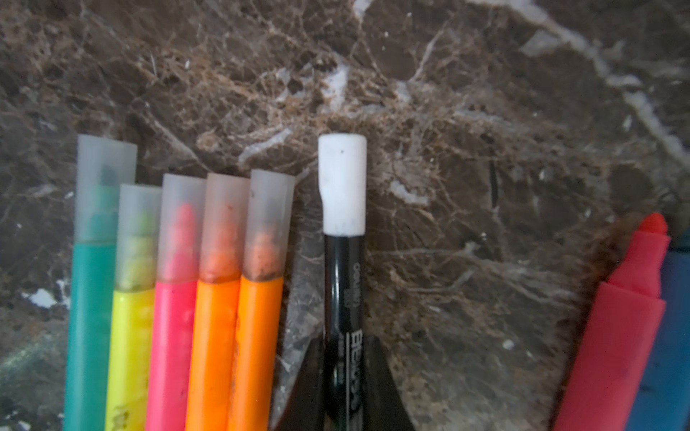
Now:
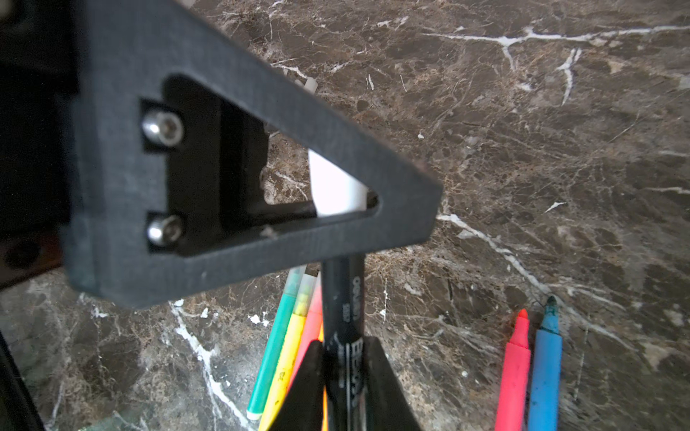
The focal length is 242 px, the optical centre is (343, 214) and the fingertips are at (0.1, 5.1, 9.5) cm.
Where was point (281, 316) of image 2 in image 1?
[87, 297]
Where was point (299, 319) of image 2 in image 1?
[134, 300]
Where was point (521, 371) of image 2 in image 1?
[646, 343]
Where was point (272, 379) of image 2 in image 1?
[104, 424]
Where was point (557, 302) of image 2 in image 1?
out of view
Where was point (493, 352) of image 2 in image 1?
[567, 300]
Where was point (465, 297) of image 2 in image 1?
[524, 199]
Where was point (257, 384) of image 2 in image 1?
out of view
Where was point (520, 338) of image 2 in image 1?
[643, 277]
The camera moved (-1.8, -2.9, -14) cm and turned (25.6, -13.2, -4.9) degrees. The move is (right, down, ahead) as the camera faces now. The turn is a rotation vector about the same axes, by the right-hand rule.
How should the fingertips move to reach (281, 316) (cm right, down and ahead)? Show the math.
Match in image 1: (87, 297)
Lens distortion: small
Without the rotation = (87, 297) rotated by (-25.6, 13.2, 4.9) degrees = (129, 389)
Shift in x = 129 - 281 = -152 px
Pixels from centre = 129 - 343 = -214 px
Depth = (focal length * move right - pixels from centre * move ahead) / shift = (242 * (-1.8) - (-214) * (-14)) / (-152) = (-435.6 - 2996) / (-152) = -3431.6 / (-152) = 22.6 cm
Right of the camera ≈ -5.8 cm
Down from the camera ≈ 9.0 cm
Offset = (right, down, depth) - fingertips = (-5.8, 9.0, 22.6) - (0.1, 5.1, 9.5) = (-5.9, 3.9, 13.1) cm
Between the fingers? no
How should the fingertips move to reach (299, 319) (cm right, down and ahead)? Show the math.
Match in image 1: (134, 300)
Lens distortion: small
Without the rotation = (134, 300) rotated by (-25.6, 13.2, 4.9) degrees = (166, 403)
Shift in x = 166 - 299 = -133 px
Pixels from centre = 166 - 343 = -177 px
Depth = (focal length * move right - pixels from centre * move ahead) / shift = (242 * (-1.8) - (-177) * (-14)) / (-133) = (-435.6 - 2478) / (-133) = -2913.6 / (-133) = 21.9 cm
Right of the camera ≈ -4.0 cm
Down from the camera ≈ 9.0 cm
Offset = (right, down, depth) - fingertips = (-4.0, 9.0, 21.9) - (0.1, 5.1, 9.5) = (-4.1, 3.9, 12.4) cm
Between the fingers? no
